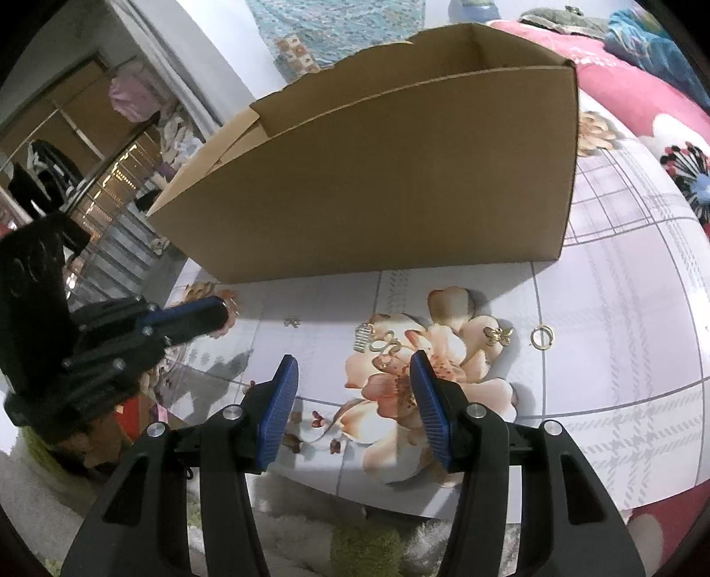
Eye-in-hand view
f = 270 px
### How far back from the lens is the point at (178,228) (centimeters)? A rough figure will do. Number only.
19

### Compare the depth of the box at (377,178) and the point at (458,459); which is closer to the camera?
point at (458,459)

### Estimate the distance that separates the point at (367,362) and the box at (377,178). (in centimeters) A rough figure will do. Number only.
10

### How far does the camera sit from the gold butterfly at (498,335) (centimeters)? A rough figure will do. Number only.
13

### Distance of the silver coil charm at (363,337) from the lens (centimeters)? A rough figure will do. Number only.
16

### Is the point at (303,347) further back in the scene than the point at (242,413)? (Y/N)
Y

